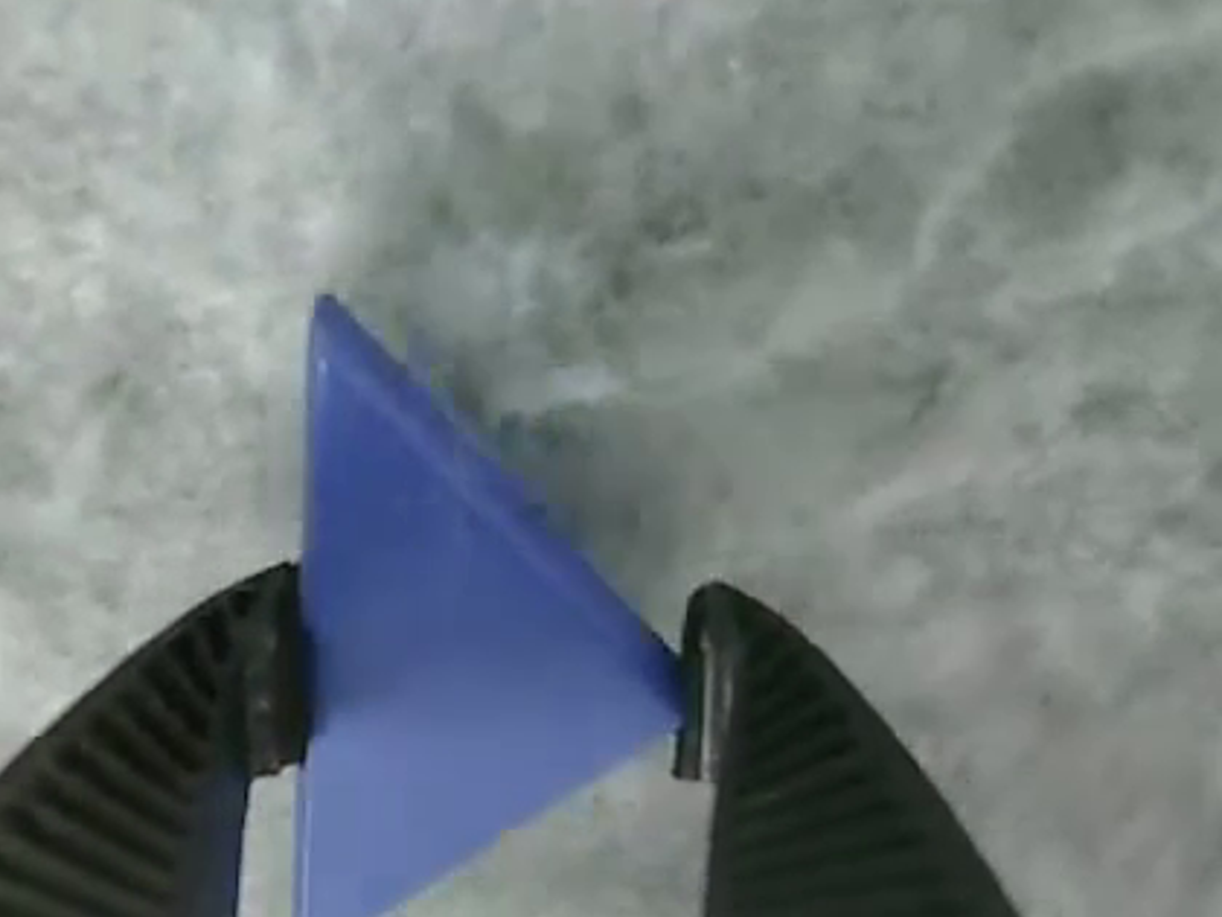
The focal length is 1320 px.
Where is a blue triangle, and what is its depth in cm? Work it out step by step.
Position in the image: (440, 557)
Edges: (305, 628), (654, 636)
Span in the image = √((654 - 305)² + (636 - 628)²) = 349 px
True span ≈ 3.1 cm
Depth = focal length × true span / span in the image = 1320 × 3.1 / 349 = 11.7 cm
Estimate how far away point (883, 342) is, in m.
0.117
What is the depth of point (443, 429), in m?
0.109
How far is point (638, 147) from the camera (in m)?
0.110
